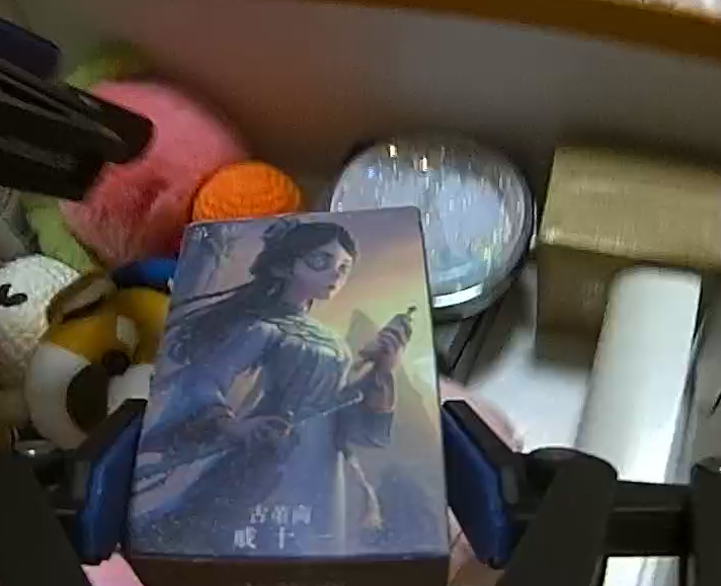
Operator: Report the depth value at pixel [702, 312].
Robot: I'd estimate 20.6 centimetres.
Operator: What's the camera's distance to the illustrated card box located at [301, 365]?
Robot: Close to 12.3 centimetres.
